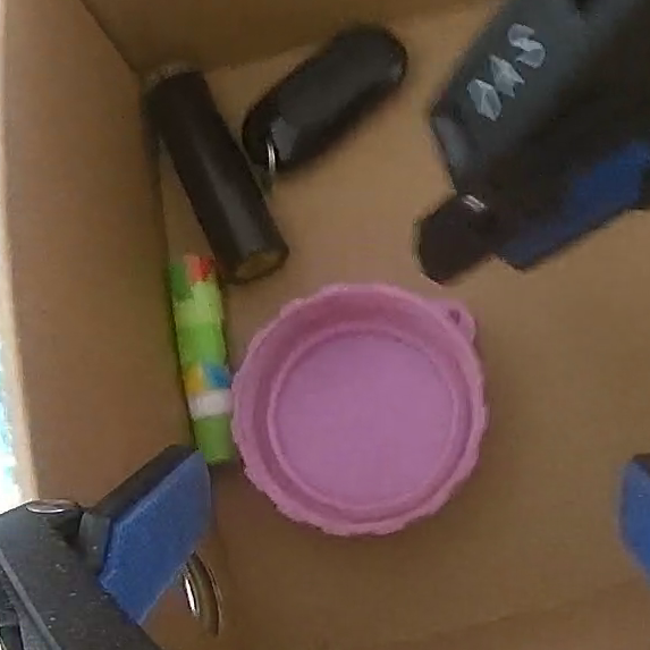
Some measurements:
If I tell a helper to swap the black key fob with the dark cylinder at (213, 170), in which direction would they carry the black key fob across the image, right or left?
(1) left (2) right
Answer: (1) left
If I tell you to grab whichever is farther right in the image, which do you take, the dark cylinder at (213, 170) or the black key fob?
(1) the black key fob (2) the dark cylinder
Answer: (1) the black key fob
